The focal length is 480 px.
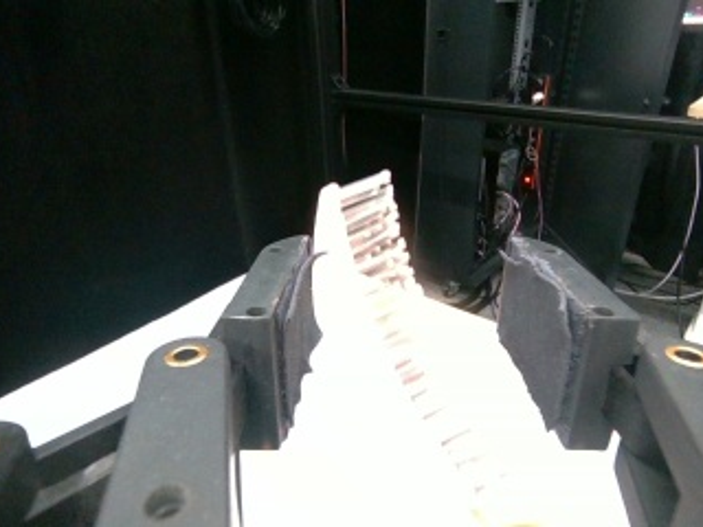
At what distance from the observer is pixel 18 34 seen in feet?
2.824

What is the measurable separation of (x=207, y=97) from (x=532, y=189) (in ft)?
4.225

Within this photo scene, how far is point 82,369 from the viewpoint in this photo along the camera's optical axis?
1.318 ft

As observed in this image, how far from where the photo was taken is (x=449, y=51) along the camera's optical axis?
133.5cm

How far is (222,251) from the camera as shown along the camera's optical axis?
132.1 centimetres

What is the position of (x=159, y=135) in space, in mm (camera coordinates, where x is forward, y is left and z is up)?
(1102, 437, 293)

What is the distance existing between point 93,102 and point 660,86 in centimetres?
136.0

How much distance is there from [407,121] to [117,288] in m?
0.849

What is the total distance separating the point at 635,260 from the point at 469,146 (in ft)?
2.970

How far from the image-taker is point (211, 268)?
4.315ft

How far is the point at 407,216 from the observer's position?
4.780ft

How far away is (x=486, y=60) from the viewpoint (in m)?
1.328

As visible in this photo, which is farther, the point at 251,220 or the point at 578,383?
the point at 251,220

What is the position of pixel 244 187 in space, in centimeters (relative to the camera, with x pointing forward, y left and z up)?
(131.6, 28.9, 20.7)

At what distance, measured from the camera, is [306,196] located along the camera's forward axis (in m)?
1.483

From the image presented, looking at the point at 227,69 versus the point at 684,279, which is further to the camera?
the point at 684,279

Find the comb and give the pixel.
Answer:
(389,330)

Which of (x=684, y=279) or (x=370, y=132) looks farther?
(x=684, y=279)
